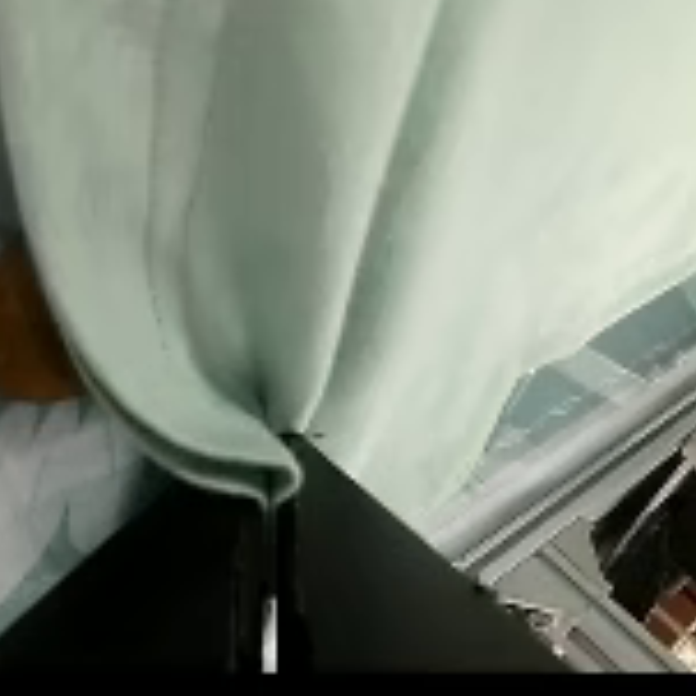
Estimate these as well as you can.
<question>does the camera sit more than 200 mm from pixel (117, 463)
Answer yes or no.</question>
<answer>no</answer>
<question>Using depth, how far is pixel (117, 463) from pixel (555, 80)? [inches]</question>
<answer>about 3.9 in</answer>
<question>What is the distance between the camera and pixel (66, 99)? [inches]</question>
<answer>about 4.3 in</answer>
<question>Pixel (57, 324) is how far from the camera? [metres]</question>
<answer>about 0.128 m</answer>
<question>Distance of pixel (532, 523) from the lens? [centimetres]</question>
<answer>about 46.5 cm</answer>
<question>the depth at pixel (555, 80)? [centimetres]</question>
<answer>about 19.2 cm</answer>
